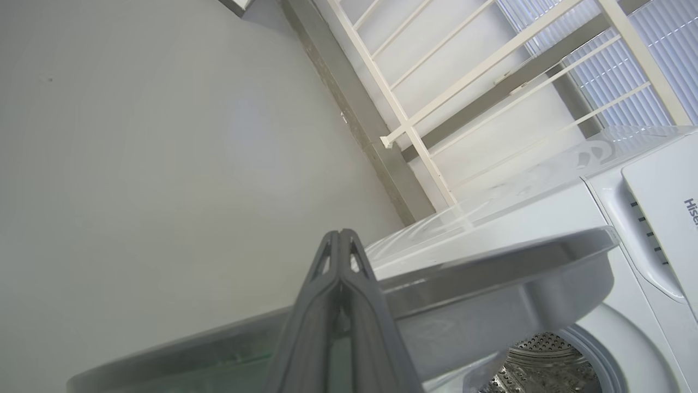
camera-to-point at <108, 311> distance ... 45.2 centimetres.
distance between the point at <82, 167> and the point at <108, 311> ... 28.4 centimetres.
the point at <287, 249> distance from lens ... 75.6 centimetres.
